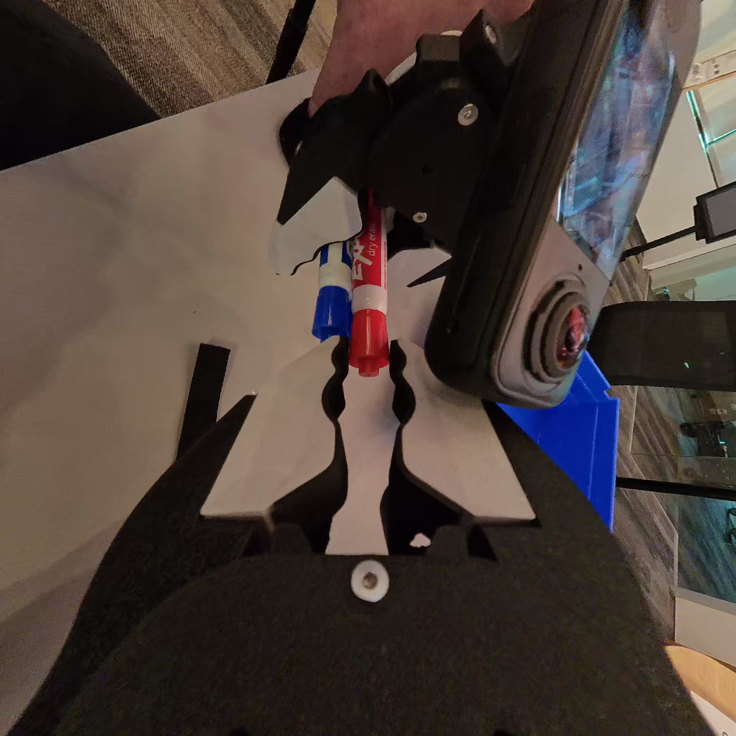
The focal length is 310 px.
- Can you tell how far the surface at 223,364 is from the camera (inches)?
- Estimated at 9.4 inches.
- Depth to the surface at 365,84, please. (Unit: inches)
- The camera is 3.7 inches from the surface at 365,84.
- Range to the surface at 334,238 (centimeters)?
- Depth: 15.1 centimeters.
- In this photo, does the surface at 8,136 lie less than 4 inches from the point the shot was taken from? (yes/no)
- no
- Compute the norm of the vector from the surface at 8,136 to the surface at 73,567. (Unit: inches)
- Just about 12.0 inches.
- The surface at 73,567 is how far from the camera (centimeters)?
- I'd estimate 18.1 centimeters.
